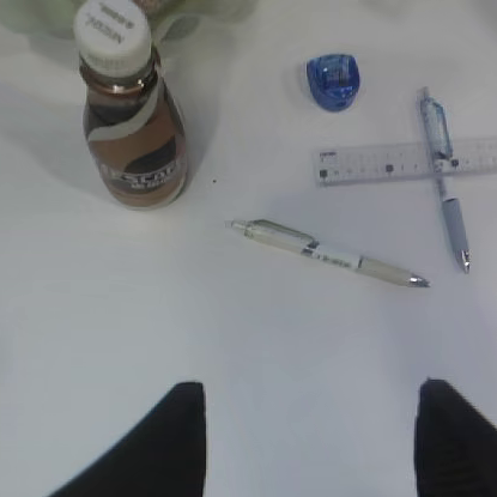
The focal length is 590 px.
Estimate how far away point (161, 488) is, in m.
0.09
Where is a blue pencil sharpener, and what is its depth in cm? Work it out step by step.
Pixel: (333, 72)
Edge pixels: (327, 55), (342, 110)
Apparent size = √((342 - 327)² + (110 - 55)²) = 57 px
Actual size ≈ 4.1 cm
Depth = focal length · actual size / apparent size = 590 · 4.1 / 57 = 42.4 cm
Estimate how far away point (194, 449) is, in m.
0.11
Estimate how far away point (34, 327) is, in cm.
37.8
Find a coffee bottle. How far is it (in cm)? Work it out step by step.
Pixel: (131, 122)
Edge pixels: (84, 111), (169, 94)
Apparent size = √((169 - 84)² + (111 - 94)²) = 87 px
Actual size ≈ 4.5 cm
Depth = focal length · actual size / apparent size = 590 · 4.5 / 87 = 30.5 cm
